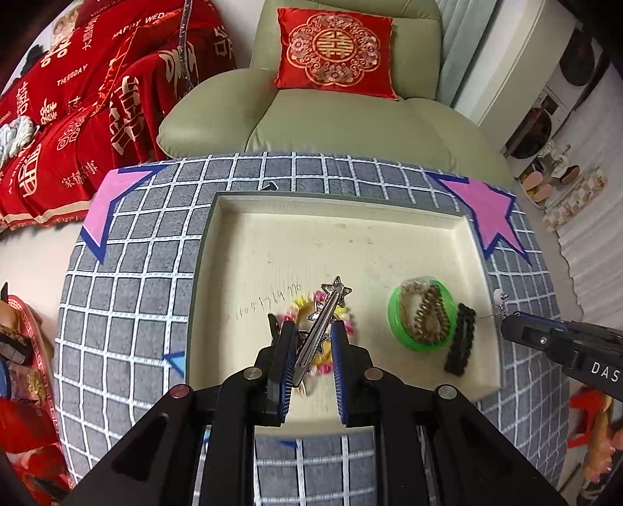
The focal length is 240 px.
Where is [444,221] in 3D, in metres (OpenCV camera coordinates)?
(0.159, -0.055, 0.261)

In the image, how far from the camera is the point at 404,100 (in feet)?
2.314

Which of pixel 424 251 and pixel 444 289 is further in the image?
pixel 424 251

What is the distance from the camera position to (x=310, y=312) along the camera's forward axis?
0.207 metres

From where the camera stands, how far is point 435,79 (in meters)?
0.701

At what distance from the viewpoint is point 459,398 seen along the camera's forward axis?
6.1cm

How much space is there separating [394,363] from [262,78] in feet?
2.677

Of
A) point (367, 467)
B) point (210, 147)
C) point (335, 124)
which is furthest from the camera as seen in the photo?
point (335, 124)

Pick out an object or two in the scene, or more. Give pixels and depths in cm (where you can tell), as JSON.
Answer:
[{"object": "red cushion", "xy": [334, 54]}, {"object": "green armchair", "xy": [331, 120], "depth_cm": 51.9}, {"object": "grey checked cloth", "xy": [136, 292], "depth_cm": 19.4}, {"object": "silver star hair clip", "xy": [325, 311], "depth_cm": 13.5}, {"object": "cream tray", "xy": [350, 210], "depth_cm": 24.6}]

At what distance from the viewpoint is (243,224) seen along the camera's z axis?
0.781 ft

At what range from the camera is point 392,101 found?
622 millimetres

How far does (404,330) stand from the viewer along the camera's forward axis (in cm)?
19.6

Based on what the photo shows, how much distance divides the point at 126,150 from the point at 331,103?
0.653 m

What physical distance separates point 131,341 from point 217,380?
9.7 cm

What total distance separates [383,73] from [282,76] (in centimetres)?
33.7

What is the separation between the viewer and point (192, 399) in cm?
6.6

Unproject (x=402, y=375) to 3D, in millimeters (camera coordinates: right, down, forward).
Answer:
(80, 100, 193)

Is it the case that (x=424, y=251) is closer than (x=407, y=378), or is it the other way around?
(x=407, y=378)
